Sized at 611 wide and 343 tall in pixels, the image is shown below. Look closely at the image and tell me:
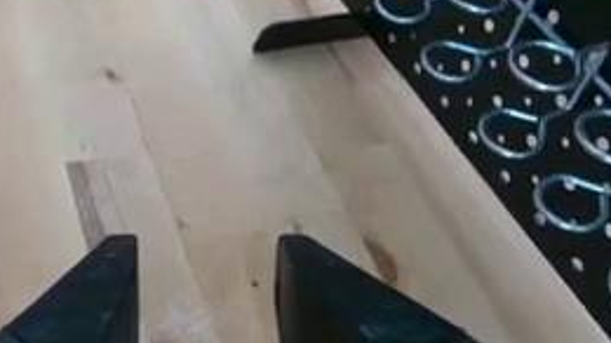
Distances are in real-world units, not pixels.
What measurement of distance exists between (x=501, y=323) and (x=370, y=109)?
136mm

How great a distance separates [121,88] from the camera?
40.4cm

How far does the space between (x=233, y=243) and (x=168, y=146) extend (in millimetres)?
65

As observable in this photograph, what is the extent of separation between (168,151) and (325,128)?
0.091 metres

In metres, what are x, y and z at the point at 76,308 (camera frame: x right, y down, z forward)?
(-0.024, 0.014, 0.077)

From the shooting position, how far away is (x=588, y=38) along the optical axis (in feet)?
1.088

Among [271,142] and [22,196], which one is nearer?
[22,196]

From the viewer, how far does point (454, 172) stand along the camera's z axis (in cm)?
43.0

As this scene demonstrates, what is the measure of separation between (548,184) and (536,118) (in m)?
0.029

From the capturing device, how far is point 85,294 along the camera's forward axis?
0.264 ft

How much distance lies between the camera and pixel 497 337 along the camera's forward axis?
0.369 meters

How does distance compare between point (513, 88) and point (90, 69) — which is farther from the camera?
point (90, 69)

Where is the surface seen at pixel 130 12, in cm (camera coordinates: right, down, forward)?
(-10.6, -9.6, 44.5)

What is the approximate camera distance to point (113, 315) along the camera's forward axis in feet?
0.248

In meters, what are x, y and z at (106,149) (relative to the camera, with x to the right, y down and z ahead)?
(-0.101, -0.011, 0.375)

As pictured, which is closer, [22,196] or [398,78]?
[22,196]

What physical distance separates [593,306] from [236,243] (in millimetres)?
155

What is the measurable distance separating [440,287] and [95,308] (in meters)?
0.314

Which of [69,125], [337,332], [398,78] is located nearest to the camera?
[337,332]

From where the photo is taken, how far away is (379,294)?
8.9cm

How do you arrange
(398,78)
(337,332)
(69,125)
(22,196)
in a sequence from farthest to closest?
(398,78)
(69,125)
(22,196)
(337,332)

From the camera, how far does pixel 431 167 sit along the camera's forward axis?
428 mm

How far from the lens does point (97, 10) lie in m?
0.439
